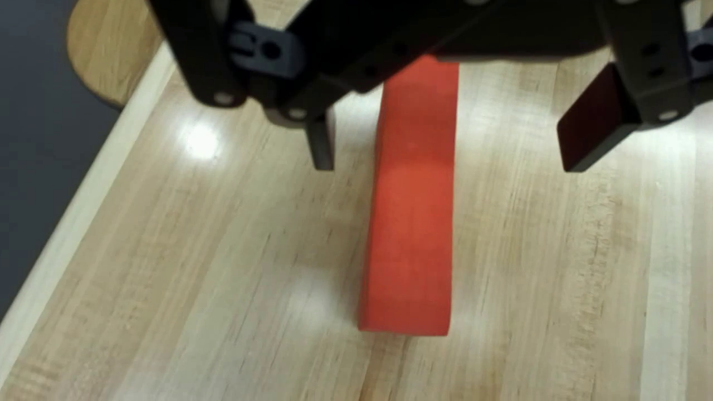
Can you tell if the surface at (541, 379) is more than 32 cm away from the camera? nope
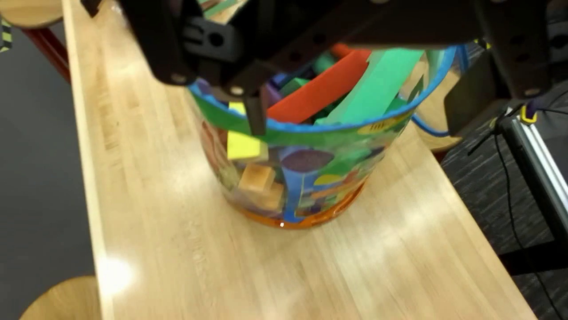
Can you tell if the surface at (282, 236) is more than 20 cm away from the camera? yep
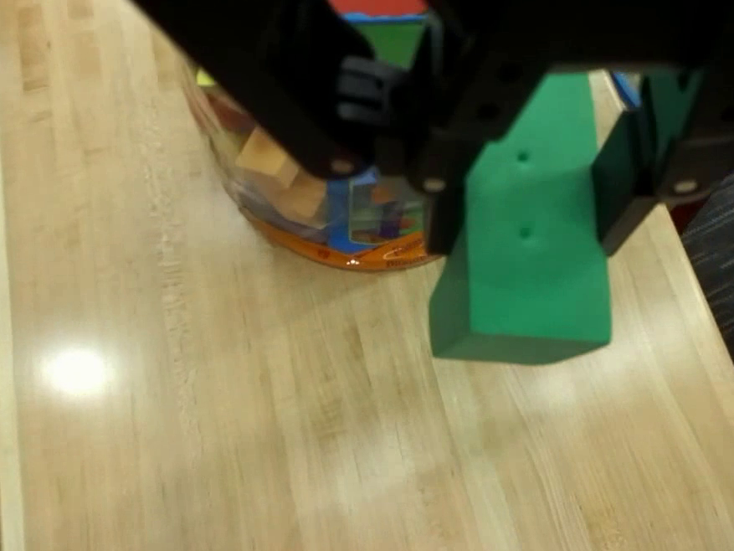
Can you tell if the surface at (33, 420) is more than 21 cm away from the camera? yep
